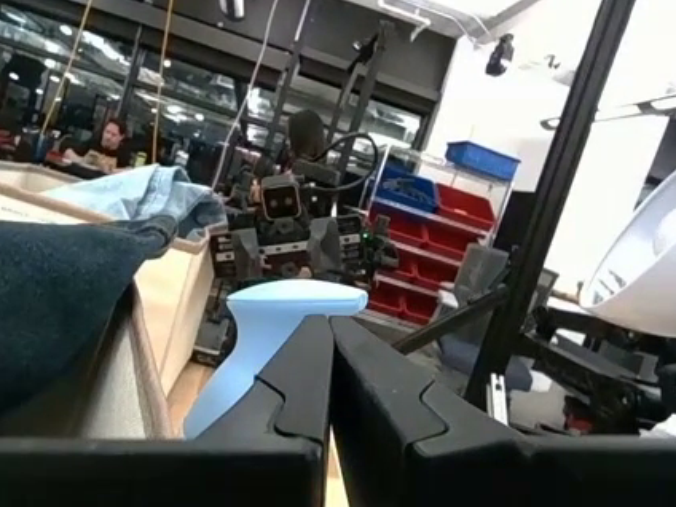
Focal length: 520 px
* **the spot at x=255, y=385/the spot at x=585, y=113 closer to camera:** The spot at x=255, y=385
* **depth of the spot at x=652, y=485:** 4 centimetres
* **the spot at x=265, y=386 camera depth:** 7 centimetres
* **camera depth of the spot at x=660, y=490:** 4 centimetres
